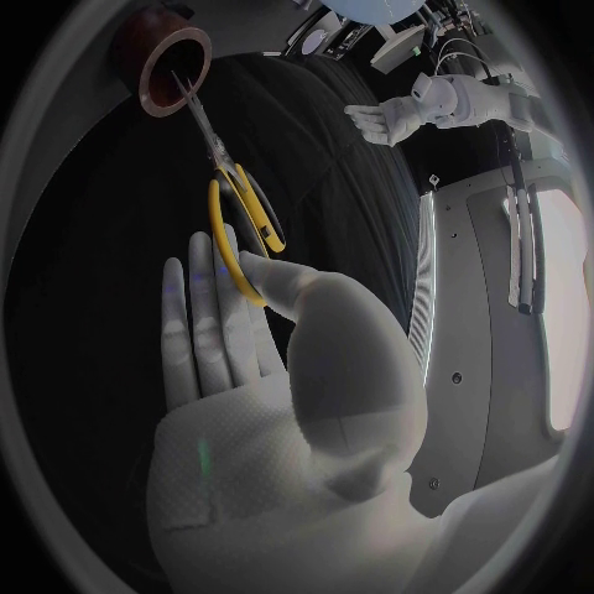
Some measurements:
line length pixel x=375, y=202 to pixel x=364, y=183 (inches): 6.1
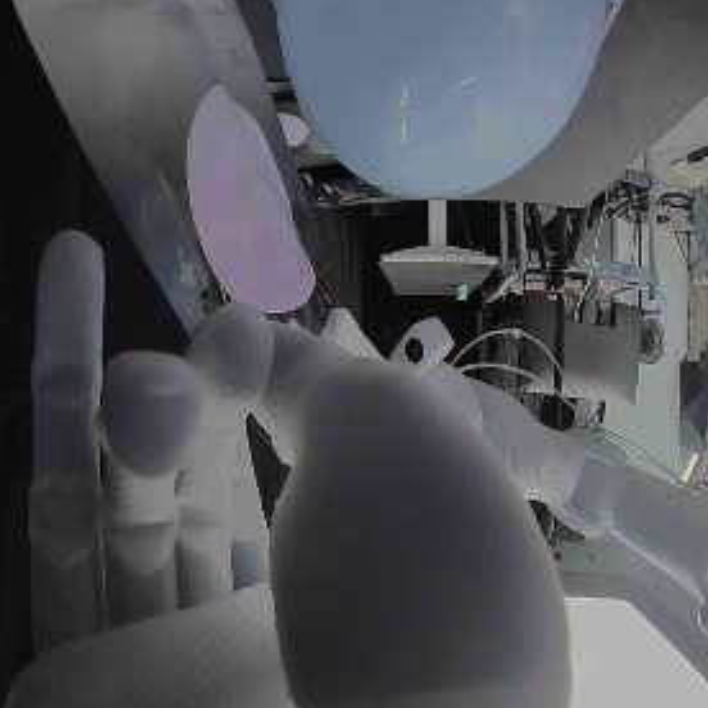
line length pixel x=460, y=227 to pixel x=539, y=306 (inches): 48.3
